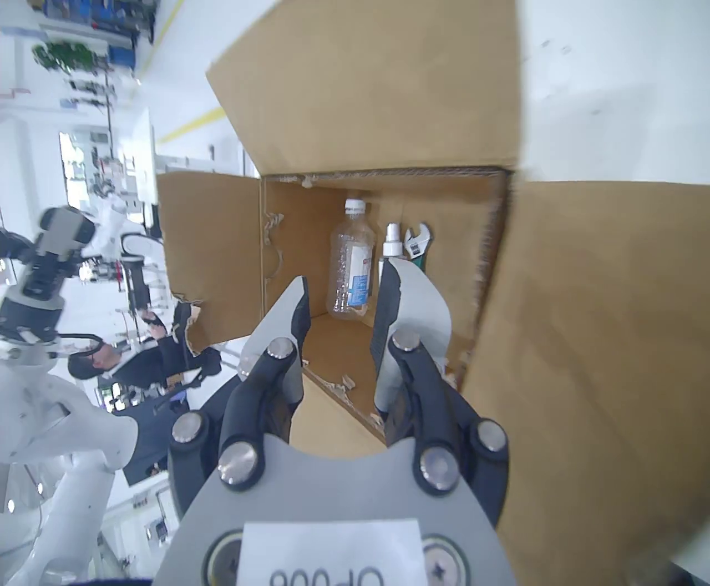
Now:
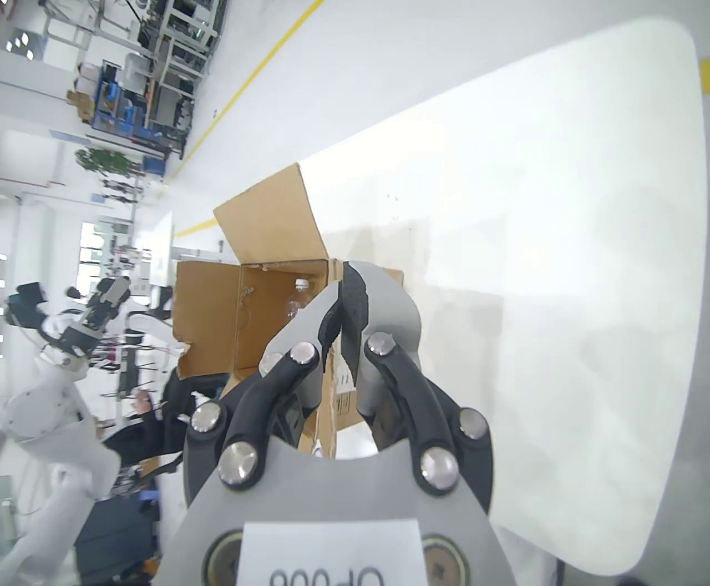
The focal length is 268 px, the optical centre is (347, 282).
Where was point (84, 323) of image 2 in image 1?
[25, 290]
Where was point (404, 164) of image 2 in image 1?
out of view
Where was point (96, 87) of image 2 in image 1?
out of view
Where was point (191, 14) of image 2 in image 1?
out of view
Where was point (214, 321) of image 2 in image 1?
[229, 268]
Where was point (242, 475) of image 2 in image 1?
on the gripper
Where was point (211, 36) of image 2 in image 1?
out of view
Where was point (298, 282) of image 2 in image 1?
[349, 204]
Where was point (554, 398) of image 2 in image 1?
out of view
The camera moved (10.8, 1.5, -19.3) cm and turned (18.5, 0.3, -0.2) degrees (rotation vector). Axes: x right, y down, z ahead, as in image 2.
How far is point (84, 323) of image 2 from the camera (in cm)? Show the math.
Match in image 1: (25, 290)
Lens distortion: too large to triangulate
Estimated depth ≈ 41.9 cm
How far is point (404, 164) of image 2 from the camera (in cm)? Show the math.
Match in image 1: out of view, so can't triangulate
Estimated depth ≈ 45.2 cm
